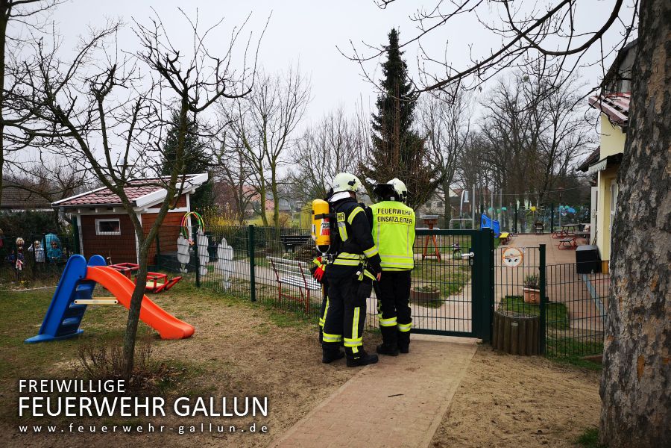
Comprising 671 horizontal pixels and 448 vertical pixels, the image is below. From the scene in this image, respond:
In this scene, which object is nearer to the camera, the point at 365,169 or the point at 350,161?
the point at 365,169

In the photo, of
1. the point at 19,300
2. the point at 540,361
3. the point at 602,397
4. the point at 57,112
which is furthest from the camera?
the point at 19,300

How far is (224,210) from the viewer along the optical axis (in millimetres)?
29594

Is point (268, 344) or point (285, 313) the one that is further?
point (285, 313)

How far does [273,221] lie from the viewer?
27.6 metres

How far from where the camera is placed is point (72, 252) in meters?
14.5

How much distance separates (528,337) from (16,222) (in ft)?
54.2

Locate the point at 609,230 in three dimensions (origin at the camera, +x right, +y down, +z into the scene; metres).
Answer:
(7.15, 0.17, 11.48)

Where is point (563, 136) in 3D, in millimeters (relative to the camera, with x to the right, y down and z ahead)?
(14777, -5683, 28516)

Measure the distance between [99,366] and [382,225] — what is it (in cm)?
353

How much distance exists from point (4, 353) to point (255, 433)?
439 cm

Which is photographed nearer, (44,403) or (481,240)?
(44,403)

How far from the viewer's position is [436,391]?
4465 millimetres

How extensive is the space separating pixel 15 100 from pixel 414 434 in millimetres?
5441

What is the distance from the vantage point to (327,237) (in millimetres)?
5410

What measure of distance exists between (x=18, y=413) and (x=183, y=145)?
116 inches

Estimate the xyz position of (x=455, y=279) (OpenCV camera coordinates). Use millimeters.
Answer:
(1781, 821, 6500)

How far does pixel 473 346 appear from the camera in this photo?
5.93 meters

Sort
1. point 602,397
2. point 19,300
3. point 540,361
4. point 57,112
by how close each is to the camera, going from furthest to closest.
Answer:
point 19,300 → point 540,361 → point 57,112 → point 602,397

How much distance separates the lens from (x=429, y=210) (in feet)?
141

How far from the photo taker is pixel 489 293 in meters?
5.93

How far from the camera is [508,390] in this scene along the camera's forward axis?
174 inches

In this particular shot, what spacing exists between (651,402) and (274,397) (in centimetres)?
320
